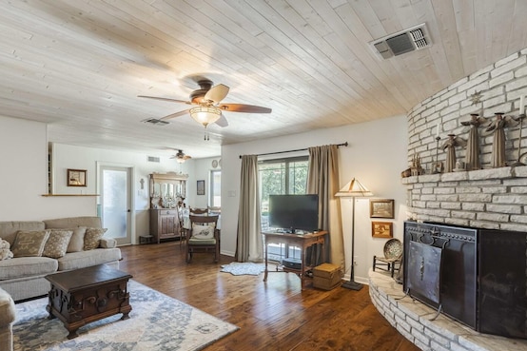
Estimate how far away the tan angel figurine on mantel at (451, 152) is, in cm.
267.0
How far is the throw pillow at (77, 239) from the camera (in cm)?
412.9
